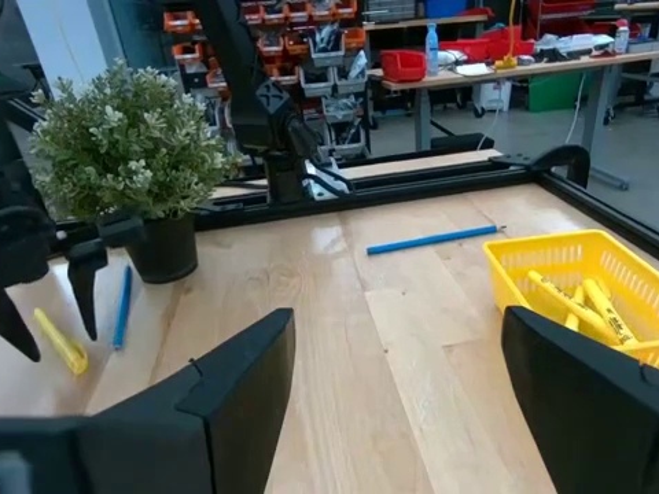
**Question:** Tell me if the spot at pixel 504,109 is farther away than the spot at pixel 302,231. (yes/no)
**Answer:** yes

**Question:** Tell me if the spot at pixel 52,378 is farther away than the spot at pixel 201,240. (yes/no)
**Answer:** no

**Question:** Tell me if the spot at pixel 545,50 is farther away than the spot at pixel 50,372. (yes/no)
**Answer:** yes

**Question:** Depth estimate for the spot at pixel 374,72, please.
**Answer:** 243.0 cm

**Question:** Judging from the image, how far is the spot at pixel 504,109 from the spot at pixel 201,240?
**Answer:** 494.4 cm

